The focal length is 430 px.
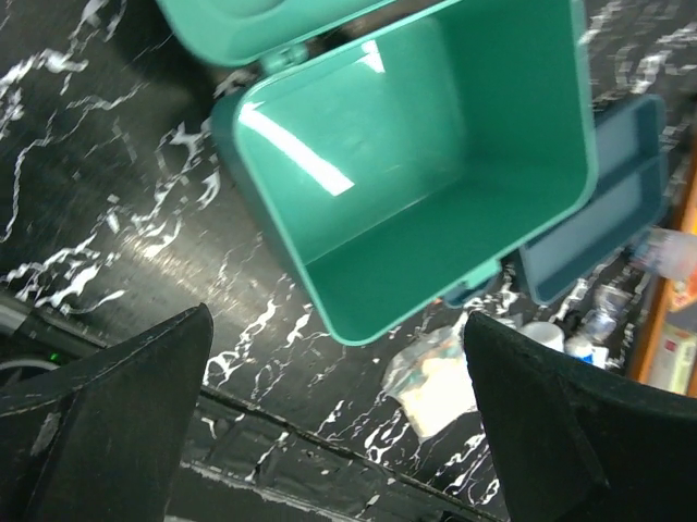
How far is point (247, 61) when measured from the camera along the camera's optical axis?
191mm

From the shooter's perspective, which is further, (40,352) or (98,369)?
(40,352)

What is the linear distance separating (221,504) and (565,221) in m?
0.458

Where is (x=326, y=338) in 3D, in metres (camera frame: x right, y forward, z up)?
(-0.013, 0.398, -0.070)

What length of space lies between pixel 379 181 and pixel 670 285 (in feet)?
1.517

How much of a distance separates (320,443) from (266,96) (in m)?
0.332

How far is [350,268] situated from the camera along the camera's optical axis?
13.18 inches

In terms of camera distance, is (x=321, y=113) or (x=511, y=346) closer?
(x=511, y=346)

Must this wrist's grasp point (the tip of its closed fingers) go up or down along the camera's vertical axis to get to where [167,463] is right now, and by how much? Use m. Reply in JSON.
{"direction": "down", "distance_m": 0.035}

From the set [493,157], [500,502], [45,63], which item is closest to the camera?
[45,63]

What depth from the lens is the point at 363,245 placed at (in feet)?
1.173

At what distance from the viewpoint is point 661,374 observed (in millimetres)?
595

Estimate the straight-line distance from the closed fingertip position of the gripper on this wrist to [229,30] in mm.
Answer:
139

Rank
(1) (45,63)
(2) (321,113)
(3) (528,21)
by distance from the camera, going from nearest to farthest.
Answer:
(1) (45,63) < (3) (528,21) < (2) (321,113)

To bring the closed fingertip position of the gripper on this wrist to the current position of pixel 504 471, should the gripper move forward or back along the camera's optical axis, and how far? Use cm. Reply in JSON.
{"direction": "back", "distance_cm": 3.8}

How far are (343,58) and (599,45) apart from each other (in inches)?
11.11

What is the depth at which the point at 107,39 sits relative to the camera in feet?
0.855

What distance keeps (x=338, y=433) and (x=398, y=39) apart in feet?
1.216

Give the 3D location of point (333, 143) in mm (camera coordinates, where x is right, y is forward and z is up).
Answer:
(-5, 339, 96)

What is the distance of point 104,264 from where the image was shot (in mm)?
301

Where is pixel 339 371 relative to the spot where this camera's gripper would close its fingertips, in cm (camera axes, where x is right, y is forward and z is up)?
(0.0, 26.6, -8.6)

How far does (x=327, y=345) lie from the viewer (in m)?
0.401

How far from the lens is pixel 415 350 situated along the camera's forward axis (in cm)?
43.7

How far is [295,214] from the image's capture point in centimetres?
34.5

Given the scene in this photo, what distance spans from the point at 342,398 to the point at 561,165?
287 mm

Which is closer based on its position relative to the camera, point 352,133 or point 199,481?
point 352,133

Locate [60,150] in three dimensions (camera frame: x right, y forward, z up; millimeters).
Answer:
(-178, 269, 72)
